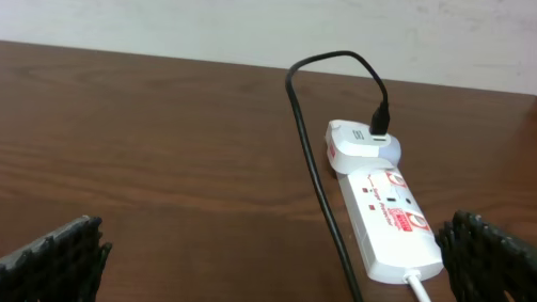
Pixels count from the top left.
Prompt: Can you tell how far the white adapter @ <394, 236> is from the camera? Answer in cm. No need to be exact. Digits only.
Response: 28

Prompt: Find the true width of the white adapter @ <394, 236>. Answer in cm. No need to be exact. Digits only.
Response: 6

